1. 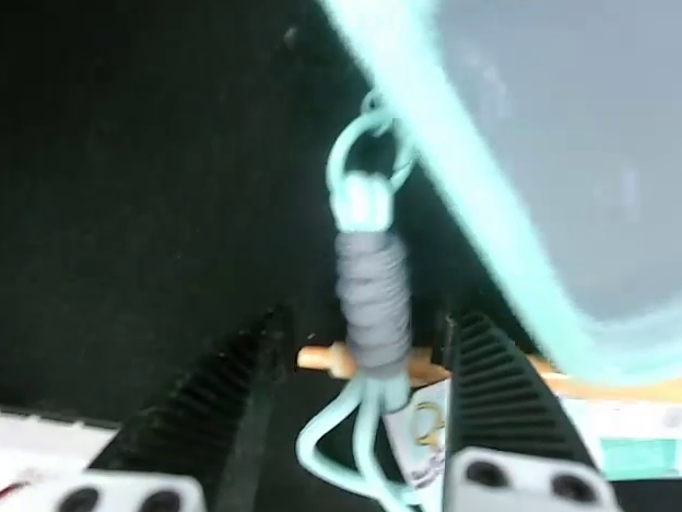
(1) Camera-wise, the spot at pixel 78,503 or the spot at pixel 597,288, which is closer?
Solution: The closer one is the spot at pixel 78,503.
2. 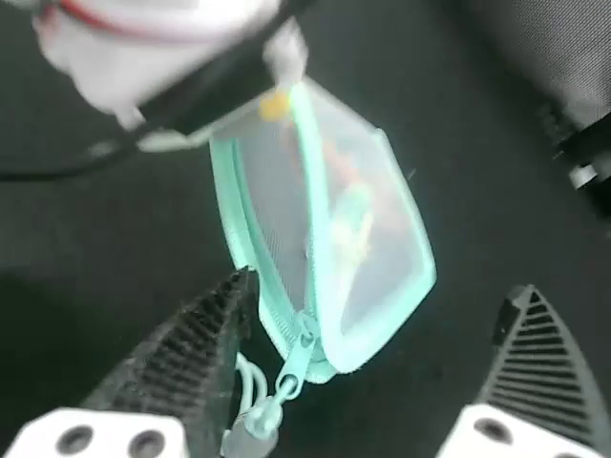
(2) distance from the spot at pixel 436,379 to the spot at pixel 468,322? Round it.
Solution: approx 0.05 m
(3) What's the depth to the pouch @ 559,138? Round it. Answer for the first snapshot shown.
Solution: The pouch @ 559,138 sits about 0.11 m away.
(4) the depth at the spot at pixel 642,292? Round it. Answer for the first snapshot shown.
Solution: Its depth is about 0.13 m.
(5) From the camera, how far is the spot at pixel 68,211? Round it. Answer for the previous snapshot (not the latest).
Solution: The spot at pixel 68,211 sits about 0.13 m away.
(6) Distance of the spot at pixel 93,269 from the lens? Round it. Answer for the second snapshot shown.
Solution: Approximately 0.25 m.
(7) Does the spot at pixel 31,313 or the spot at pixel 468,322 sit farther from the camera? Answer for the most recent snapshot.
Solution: the spot at pixel 468,322
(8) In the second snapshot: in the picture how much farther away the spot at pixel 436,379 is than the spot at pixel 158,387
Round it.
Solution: My estimate is 0.21 m.
